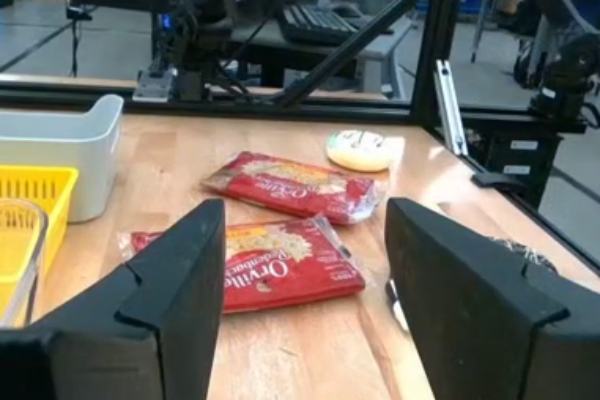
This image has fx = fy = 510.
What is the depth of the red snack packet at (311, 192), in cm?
53.2
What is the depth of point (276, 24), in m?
1.104
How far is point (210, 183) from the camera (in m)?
0.531
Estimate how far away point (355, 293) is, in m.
0.388
